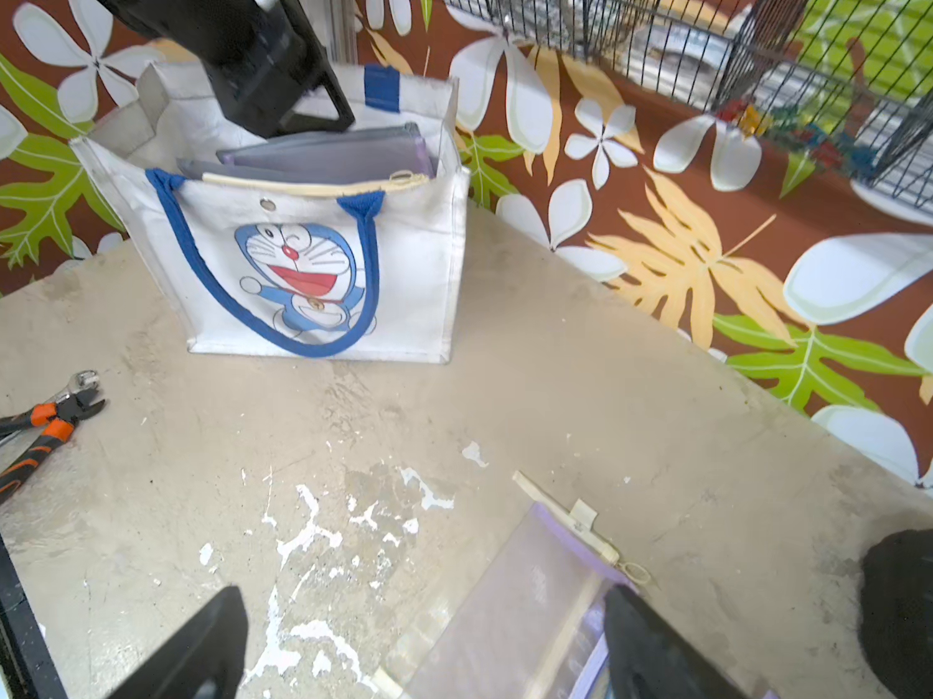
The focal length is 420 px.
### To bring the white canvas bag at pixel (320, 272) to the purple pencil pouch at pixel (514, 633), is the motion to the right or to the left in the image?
Right

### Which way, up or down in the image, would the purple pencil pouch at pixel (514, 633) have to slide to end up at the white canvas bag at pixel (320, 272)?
Up

